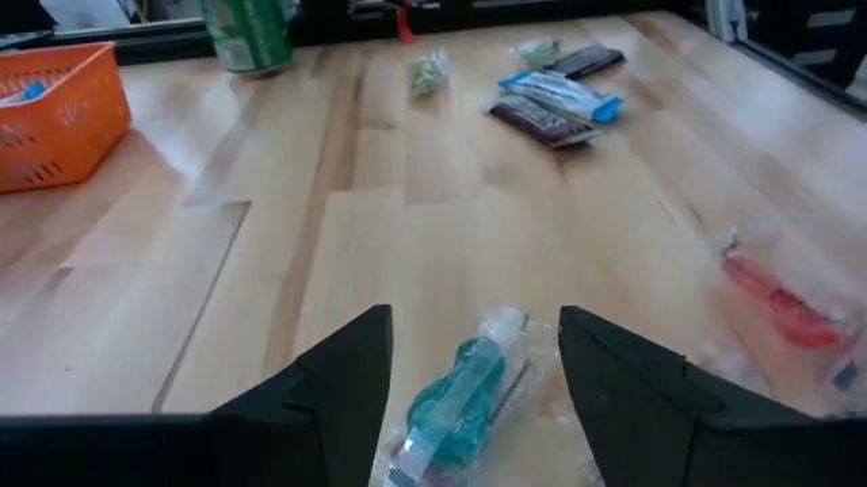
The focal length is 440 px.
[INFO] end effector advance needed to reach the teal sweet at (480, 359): 2.9 cm.
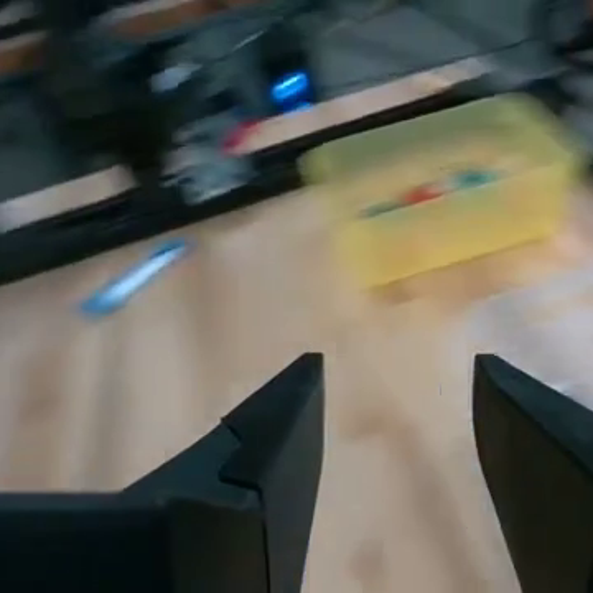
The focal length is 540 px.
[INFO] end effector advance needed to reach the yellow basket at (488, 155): 41.2 cm.
